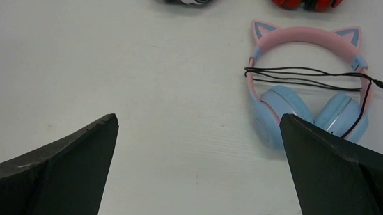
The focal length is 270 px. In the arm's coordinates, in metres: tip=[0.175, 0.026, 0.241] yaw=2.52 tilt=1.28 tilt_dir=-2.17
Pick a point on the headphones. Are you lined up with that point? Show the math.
Headphones: pixel (303, 37)
Going straight down, the gripper lands at: (213, 170)
Gap right in the image ≈ 0.153 m
Gap up in the image ≈ 0.201 m
Image right, in the arm's axes = (cos(yaw), sin(yaw)) = (cos(2.52), sin(2.52)) = (-0.813, 0.582)
Image up, in the arm's axes = (-sin(yaw), cos(yaw)) = (-0.582, -0.813)
Move = gap right × image right + gap up × image up = 0.153 × (-0.813, 0.582) + 0.201 × (-0.582, -0.813) = (-0.241, -0.074) m
Target = tip + move = (0.175, 0.026) + (-0.241, -0.074) = (-0.066, -0.048) m
Distance to move = √((-0.241)² + (-0.074)²) = 0.252 m
Lined up (within 0.02 m)? 0.252 ≥ 0.02, so no
